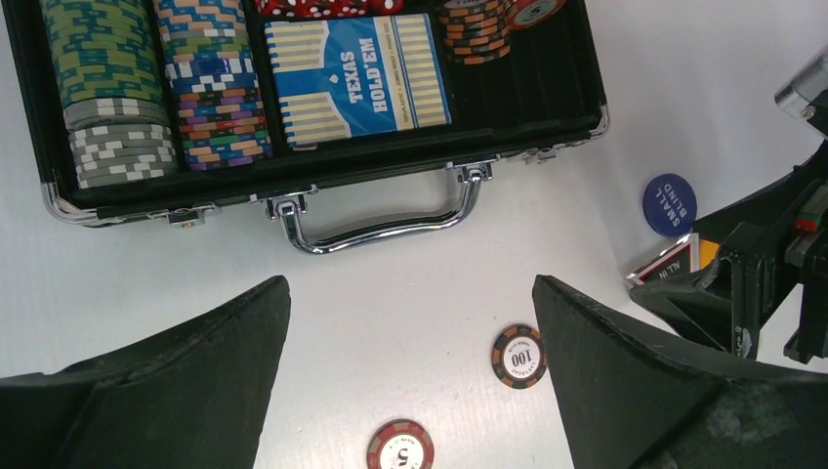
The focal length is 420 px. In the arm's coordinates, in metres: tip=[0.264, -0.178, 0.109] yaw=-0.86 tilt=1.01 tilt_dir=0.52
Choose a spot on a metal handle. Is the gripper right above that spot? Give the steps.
Metal handle: pixel (285, 209)
Spot straight below the gripper: (363, 283)
Gap right in the image ≈ -0.045 m
Gap up in the image ≈ 0.037 m
Image right, in the arm's axes = (cos(yaw), sin(yaw)) = (cos(-0.86), sin(-0.86)) = (0.652, -0.758)
Image up, in the arm's axes = (-sin(yaw), cos(yaw)) = (0.758, 0.652)
Move = gap right × image right + gap up × image up = -0.045 × (0.652, -0.758) + 0.037 × (0.758, 0.652) = (-0.001, 0.058) m
New position = tip + move = (0.264, -0.178) + (-0.001, 0.058) = (0.263, -0.120) m
Length of the move = √((-0.001)² + 0.058²) = 0.058 m
Lined up (within 0.02 m)? 0.058 ≥ 0.02, so no
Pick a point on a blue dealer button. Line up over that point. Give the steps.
Blue dealer button: pixel (668, 202)
Spot straight below the gripper: (363, 283)
Gap right in the image ≈ 0.226 m
Gap up in the image ≈ 0.057 m
Image right, in the arm's axes = (cos(yaw), sin(yaw)) = (cos(-0.86), sin(-0.86)) = (0.652, -0.758)
Image up, in the arm's axes = (-sin(yaw), cos(yaw)) = (0.758, 0.652)
Move = gap right × image right + gap up × image up = 0.226 × (0.652, -0.758) + 0.057 × (0.758, 0.652) = (0.191, -0.134) m
New position = tip + move = (0.264, -0.178) + (0.191, -0.134) = (0.455, -0.312) m
Length of the move = √(0.191² + (-0.134)²) = 0.233 m
Lined up before moving (within 0.02 m)? 0.233 ≥ 0.02, so no
